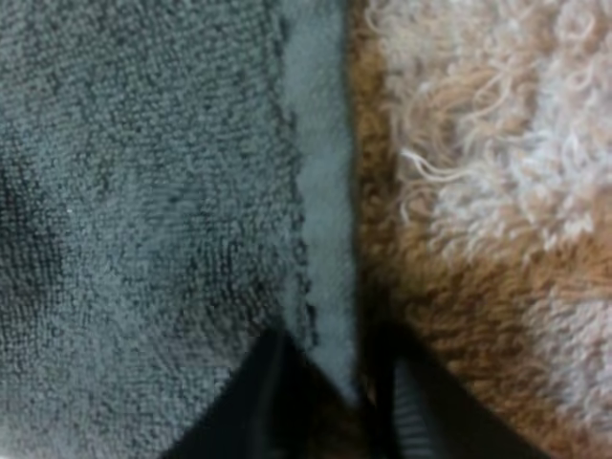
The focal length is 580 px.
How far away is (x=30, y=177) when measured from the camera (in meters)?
0.144

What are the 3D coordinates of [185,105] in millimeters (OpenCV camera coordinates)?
(-27, -28, 125)

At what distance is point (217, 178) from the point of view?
0.417 feet

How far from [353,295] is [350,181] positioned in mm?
23

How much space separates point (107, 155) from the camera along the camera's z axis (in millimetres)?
136

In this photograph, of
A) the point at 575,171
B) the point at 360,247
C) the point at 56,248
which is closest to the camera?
the point at 575,171

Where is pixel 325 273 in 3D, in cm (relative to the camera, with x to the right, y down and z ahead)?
(0.3, 0.7, 11.9)

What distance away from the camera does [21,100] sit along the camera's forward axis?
0.135 m

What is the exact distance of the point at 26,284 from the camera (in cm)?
15.7

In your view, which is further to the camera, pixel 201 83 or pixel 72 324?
pixel 72 324

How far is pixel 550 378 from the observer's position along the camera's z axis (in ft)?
0.334

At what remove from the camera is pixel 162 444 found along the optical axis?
0.156m

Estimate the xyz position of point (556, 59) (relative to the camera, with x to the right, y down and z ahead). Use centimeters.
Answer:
(3.5, -2.6, 8.6)

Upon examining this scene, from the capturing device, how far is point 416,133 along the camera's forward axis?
0.098 meters

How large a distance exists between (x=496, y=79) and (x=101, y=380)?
128 mm

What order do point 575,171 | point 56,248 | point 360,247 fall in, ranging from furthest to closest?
point 56,248
point 360,247
point 575,171

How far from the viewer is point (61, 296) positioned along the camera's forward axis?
156 mm

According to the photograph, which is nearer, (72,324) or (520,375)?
(520,375)

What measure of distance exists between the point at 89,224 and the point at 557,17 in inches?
4.43

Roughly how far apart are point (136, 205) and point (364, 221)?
5.7 cm

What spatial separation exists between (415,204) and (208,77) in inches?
2.03

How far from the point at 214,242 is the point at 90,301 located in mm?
45
